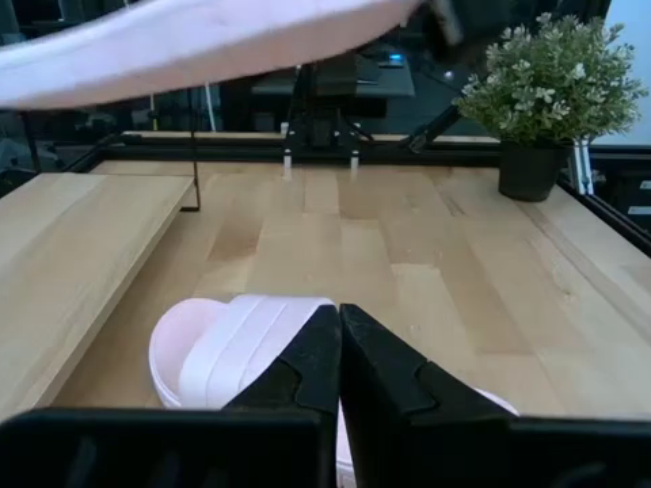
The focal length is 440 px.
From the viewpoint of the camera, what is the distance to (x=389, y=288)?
1.384 feet

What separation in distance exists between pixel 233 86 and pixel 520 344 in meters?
0.841

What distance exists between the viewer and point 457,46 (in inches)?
9.43

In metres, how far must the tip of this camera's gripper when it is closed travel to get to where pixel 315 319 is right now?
0.017

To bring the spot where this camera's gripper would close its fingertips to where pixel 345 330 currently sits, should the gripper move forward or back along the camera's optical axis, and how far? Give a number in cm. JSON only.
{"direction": "back", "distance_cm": 2.2}

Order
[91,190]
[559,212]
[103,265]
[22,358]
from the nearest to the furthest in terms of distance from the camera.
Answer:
[22,358]
[103,265]
[91,190]
[559,212]

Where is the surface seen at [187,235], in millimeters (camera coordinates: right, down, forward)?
(-160, -10, 500)

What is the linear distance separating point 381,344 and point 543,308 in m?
0.372

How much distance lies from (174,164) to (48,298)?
42.7 centimetres

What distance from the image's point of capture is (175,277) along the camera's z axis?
42.6 centimetres

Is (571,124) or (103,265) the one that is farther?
(571,124)

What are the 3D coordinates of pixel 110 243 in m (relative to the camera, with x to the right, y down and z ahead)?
(-0.199, -0.001, 0.393)

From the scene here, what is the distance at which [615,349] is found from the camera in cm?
35.7

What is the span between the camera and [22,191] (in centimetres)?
48.9

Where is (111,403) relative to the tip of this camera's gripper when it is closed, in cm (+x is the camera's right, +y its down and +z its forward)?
(-14.8, 8.8, 17.7)

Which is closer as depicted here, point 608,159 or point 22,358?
point 22,358

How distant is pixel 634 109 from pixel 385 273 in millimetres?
353

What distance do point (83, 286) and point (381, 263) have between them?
27.9 centimetres

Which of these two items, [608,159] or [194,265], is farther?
[608,159]

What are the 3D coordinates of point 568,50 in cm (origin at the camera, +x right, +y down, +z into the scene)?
(27.1, -21.6, 50.8)

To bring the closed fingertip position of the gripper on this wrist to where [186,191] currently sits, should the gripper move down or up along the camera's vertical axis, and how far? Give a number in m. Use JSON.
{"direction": "up", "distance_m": 0.081}

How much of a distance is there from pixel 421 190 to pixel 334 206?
5.61 inches

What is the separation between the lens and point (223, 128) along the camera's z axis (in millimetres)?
1023

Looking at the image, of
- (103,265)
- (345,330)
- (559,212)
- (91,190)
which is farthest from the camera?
(559,212)

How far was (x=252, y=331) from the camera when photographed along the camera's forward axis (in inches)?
10.77

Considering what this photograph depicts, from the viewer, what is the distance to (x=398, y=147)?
2.398 feet

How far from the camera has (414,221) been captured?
0.550 m
